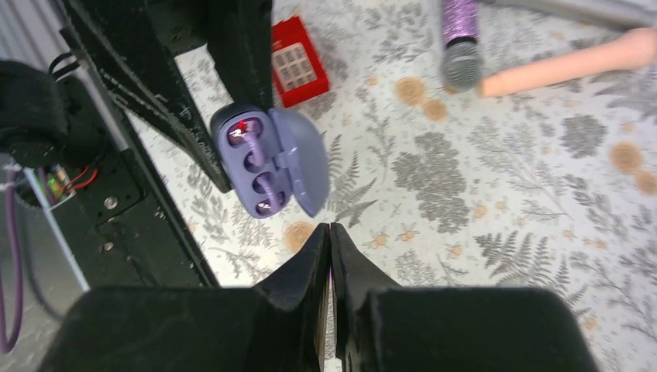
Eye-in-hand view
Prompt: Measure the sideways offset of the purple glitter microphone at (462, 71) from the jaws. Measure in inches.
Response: right 6.2

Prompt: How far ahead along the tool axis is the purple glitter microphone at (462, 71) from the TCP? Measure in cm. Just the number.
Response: 28.5

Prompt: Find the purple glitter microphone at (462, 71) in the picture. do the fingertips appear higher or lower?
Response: lower

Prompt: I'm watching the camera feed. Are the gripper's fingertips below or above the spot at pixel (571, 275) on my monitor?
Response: above

